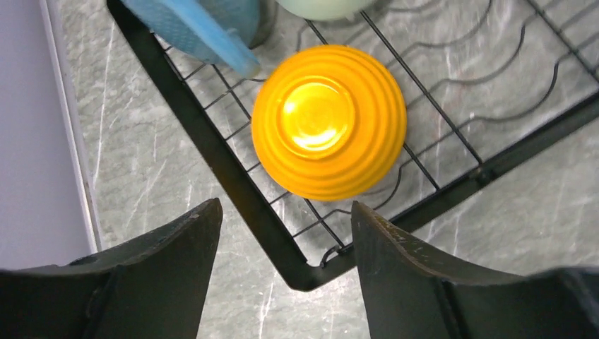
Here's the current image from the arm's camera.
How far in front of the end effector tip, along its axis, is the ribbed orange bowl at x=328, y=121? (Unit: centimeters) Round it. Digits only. 7
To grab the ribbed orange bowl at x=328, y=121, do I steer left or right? right
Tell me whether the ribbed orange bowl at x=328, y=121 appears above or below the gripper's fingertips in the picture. above
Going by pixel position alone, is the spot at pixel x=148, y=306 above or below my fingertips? below
